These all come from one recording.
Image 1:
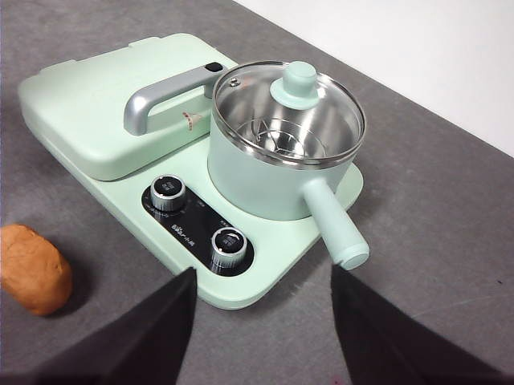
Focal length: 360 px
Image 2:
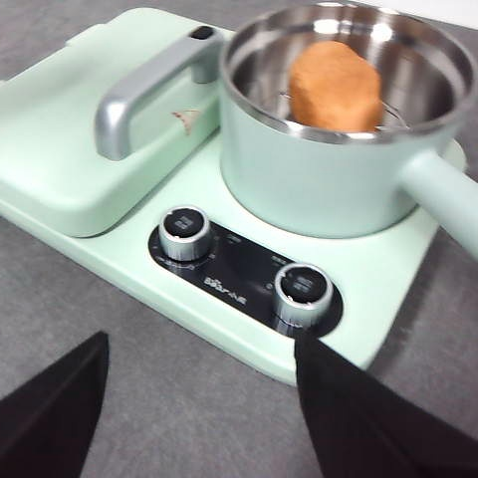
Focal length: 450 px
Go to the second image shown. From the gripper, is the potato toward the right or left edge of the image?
right

